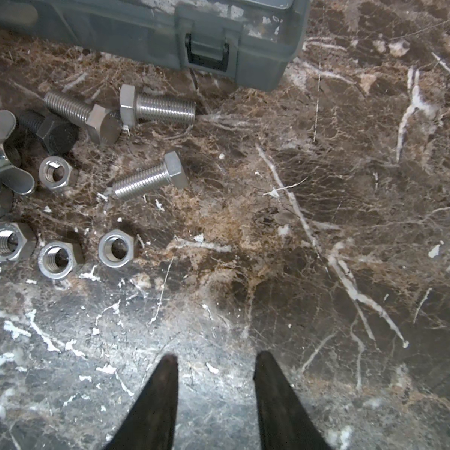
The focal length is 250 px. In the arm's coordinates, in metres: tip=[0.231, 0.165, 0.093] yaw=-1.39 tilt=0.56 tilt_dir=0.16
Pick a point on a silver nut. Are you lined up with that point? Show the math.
Silver nut: at (11, 239)
Going straight down, the gripper lands at: (216, 311)
Gap right in the image ~ -0.146 m
Gap up in the image ~ 0.047 m
Image right, in the arm's axes = (cos(yaw), sin(yaw)) = (cos(-1.39), sin(-1.39)) = (0.180, -0.984)
Image up, in the arm's axes = (-sin(yaw), cos(yaw)) = (0.984, 0.180)
Move = gap right * image right + gap up * image up = -0.146 * (0.180, -0.984) + 0.047 * (0.984, 0.180) = (0.020, 0.152) m
Target = tip + move = (0.231, 0.165) + (0.020, 0.152) = (0.251, 0.317) m
Distance to move = sqrt(0.020**2 + 0.152**2) = 0.153 m
Lined up (within 0.02 m)? 0.153 >= 0.02, so no
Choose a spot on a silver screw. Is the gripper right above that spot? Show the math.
Silver screw: at (166, 174)
Going straight down, the gripper lands at: (216, 311)
Gap right in the image ~ -0.034 m
Gap up in the image ~ 0.088 m
Image right, in the arm's axes = (cos(yaw), sin(yaw)) = (cos(-1.39), sin(-1.39)) = (0.180, -0.984)
Image up, in the arm's axes = (-sin(yaw), cos(yaw)) = (0.984, 0.180)
Move = gap right * image right + gap up * image up = -0.034 * (0.180, -0.984) + 0.088 * (0.984, 0.180) = (0.080, 0.049) m
Target = tip + move = (0.231, 0.165) + (0.080, 0.049) = (0.311, 0.214) m
Distance to move = sqrt(0.080**2 + 0.049**2) = 0.094 m
Lined up (within 0.02 m)? 0.094 >= 0.02, so no
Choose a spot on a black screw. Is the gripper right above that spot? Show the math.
Black screw: at (56, 133)
Going straight down, the gripper lands at: (216, 311)
Gap right in the image ~ -0.107 m
Gap up in the image ~ 0.113 m
Image right, in the arm's axes = (cos(yaw), sin(yaw)) = (cos(-1.39), sin(-1.39)) = (0.180, -0.984)
Image up, in the arm's axes = (-sin(yaw), cos(yaw)) = (0.984, 0.180)
Move = gap right * image right + gap up * image up = -0.107 * (0.180, -0.984) + 0.113 * (0.984, 0.180) = (0.092, 0.126) m
Target = tip + move = (0.231, 0.165) + (0.092, 0.126) = (0.323, 0.291) m
Distance to move = sqrt(0.092**2 + 0.126**2) = 0.156 m
Lined up (within 0.02 m)? 0.156 >= 0.02, so no
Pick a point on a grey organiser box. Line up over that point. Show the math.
Grey organiser box: at (238, 39)
Going straight down, the gripper lands at: (216, 311)
Gap right in the image ~ 0.012 m
Gap up in the image ~ 0.152 m
Image right, in the arm's axes = (cos(yaw), sin(yaw)) = (cos(-1.39), sin(-1.39)) = (0.180, -0.984)
Image up, in the arm's axes = (-sin(yaw), cos(yaw)) = (0.984, 0.180)
Move = gap right * image right + gap up * image up = 0.012 * (0.180, -0.984) + 0.152 * (0.984, 0.180) = (0.152, 0.016) m
Target = tip + move = (0.231, 0.165) + (0.152, 0.016) = (0.383, 0.181) m
Distance to move = sqrt(0.152**2 + 0.016**2) = 0.153 m
Lined up before the move (within 0.02 m)? 0.153 >= 0.02, so no
